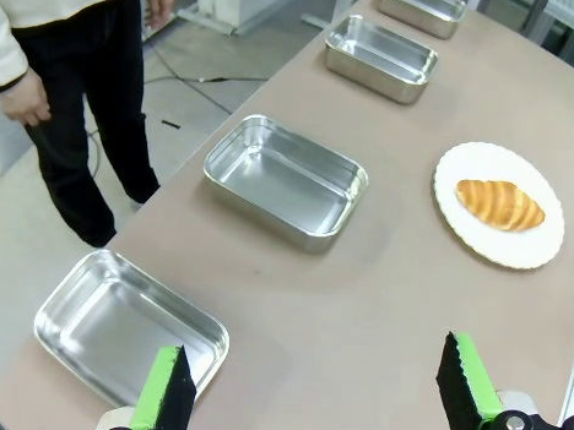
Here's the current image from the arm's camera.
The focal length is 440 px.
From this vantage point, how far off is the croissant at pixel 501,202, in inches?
22.6 in
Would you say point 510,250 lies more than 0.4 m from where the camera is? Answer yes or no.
yes
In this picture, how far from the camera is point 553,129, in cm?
74.7 cm
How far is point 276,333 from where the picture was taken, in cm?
47.9 cm
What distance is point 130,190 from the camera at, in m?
1.460 m
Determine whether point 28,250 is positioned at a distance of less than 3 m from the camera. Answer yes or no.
yes
